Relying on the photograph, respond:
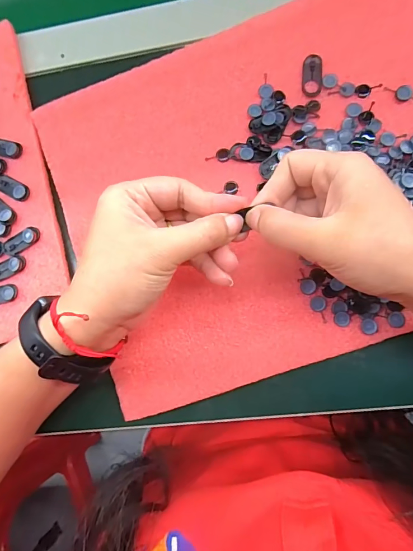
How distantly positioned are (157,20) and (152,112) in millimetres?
86

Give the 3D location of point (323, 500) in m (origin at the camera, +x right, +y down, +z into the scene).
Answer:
(0.071, 0.135, 0.223)

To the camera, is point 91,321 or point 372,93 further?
point 372,93

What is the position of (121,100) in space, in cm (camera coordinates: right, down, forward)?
(-6.9, -14.2, 30.0)

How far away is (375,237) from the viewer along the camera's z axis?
183mm

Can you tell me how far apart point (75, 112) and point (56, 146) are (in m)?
0.032

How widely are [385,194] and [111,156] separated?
20.8 centimetres

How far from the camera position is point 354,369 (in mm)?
264

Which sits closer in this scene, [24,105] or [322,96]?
[322,96]

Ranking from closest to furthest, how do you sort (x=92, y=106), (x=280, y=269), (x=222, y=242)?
(x=222, y=242) < (x=280, y=269) < (x=92, y=106)

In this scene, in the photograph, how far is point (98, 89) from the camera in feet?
0.999

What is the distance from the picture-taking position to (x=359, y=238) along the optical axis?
0.184 m

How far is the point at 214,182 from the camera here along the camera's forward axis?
0.283 metres

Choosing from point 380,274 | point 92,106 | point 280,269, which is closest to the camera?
point 380,274

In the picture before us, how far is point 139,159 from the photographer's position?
0.295m

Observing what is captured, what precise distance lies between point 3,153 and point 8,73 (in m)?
0.071

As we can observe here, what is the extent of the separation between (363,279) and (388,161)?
121 millimetres

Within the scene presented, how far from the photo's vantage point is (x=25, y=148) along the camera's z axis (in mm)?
307

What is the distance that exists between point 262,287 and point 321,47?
0.620 feet

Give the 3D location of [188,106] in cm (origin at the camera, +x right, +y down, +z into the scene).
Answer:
(-1.4, -13.4, 29.4)

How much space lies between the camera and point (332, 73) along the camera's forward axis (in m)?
0.280

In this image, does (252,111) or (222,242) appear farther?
(252,111)

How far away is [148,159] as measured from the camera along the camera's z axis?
0.293 metres
